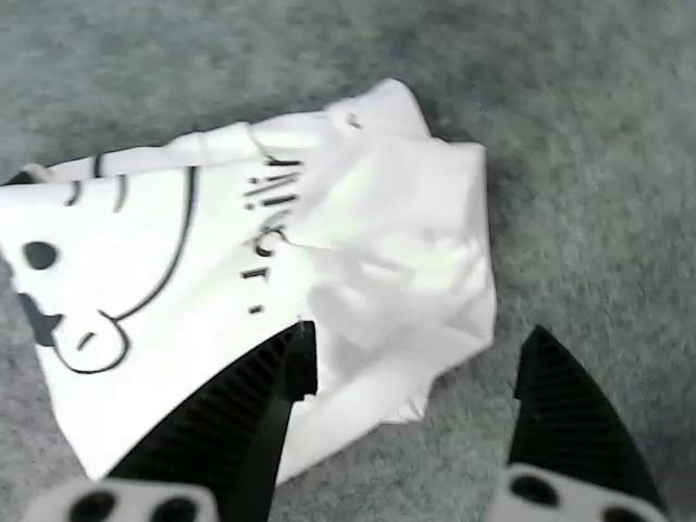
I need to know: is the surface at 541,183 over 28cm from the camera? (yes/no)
No
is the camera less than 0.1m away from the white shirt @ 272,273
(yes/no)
No
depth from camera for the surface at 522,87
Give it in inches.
7.4in
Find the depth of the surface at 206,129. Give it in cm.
18.9cm
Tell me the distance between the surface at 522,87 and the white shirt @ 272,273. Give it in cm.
11.8cm
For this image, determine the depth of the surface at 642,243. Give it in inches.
8.0in
